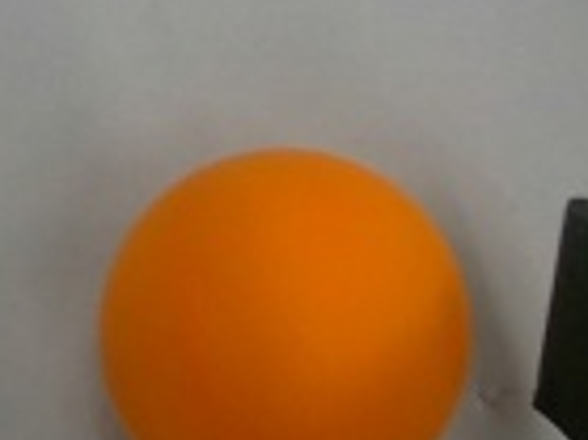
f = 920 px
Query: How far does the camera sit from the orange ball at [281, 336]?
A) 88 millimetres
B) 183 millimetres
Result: A) 88 millimetres
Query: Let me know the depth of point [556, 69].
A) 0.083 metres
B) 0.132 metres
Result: B) 0.132 metres
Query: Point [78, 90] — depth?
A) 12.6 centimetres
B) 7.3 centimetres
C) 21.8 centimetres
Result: A) 12.6 centimetres
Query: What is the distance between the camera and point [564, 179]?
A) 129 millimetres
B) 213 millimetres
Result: A) 129 millimetres
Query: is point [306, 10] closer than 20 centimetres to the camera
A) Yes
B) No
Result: A) Yes
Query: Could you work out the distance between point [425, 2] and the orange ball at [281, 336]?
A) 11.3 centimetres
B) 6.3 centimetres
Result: B) 6.3 centimetres
